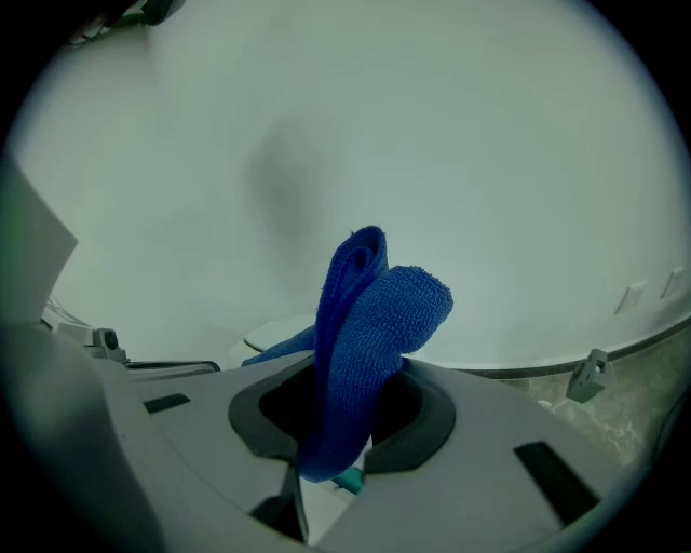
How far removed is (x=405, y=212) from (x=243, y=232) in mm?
389

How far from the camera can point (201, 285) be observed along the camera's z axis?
0.449 m

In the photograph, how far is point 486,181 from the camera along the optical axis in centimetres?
19.8

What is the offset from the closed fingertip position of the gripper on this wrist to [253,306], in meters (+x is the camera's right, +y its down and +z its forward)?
(-0.277, 0.043, 0.347)

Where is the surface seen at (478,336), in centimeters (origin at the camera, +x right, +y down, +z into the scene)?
(33.4, 15.6, 32.9)

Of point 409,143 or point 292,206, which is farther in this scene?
point 292,206

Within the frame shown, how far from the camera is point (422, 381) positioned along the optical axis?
0.061 m

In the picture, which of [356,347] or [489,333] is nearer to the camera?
[356,347]

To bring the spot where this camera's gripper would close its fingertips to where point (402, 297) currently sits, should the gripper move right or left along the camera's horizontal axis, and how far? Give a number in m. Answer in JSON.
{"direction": "right", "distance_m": 0.034}

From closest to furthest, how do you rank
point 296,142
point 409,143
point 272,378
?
point 272,378, point 409,143, point 296,142

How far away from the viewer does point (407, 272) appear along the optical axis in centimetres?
8.3

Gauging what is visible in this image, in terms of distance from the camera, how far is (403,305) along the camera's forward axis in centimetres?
7.6

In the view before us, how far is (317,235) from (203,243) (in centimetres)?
41.4

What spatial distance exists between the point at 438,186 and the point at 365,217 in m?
0.138

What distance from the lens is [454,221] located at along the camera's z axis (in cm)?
23.9

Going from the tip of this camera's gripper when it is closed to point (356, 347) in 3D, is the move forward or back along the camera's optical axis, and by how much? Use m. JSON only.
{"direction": "back", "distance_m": 0.035}

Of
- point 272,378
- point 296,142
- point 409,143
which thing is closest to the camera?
point 272,378

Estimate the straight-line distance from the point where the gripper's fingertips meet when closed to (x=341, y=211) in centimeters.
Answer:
26.0

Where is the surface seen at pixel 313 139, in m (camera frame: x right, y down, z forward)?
(-0.059, -0.245, 0.242)

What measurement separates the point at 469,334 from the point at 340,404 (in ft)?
1.335

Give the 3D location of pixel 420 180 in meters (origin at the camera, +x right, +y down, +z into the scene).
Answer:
(0.121, -0.152, 0.229)

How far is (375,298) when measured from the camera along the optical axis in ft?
0.267

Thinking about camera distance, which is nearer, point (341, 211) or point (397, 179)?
point (397, 179)

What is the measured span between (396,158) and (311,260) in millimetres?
262

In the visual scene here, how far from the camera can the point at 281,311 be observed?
0.440 m

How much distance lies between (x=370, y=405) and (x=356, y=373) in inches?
0.92

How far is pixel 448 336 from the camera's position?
0.343m
